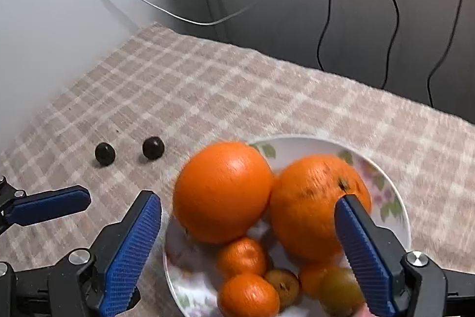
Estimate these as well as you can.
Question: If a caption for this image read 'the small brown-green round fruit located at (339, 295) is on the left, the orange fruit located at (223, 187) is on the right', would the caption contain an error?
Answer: yes

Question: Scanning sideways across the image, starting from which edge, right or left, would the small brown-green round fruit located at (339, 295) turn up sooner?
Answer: right

